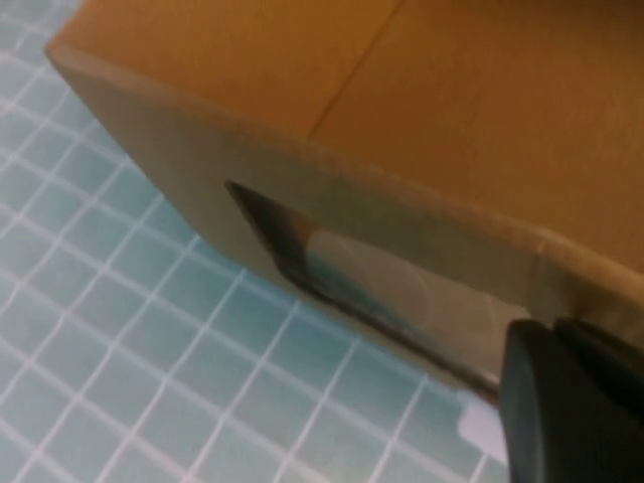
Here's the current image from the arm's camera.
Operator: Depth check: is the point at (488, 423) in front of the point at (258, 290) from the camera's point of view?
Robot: Yes
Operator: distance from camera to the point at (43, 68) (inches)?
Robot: The distance from the camera to the point at (43, 68) comes out to 23.0 in.
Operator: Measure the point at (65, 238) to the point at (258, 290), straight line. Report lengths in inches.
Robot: distance from the point at (65, 238) to the point at (258, 290) is roughly 6.6 in
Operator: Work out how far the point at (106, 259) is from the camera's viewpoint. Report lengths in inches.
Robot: Relative to the camera, the point at (106, 259) sits at a depth of 18.1 in.
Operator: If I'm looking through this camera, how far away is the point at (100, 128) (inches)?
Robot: As far as I can tell, the point at (100, 128) is 20.9 in from the camera.
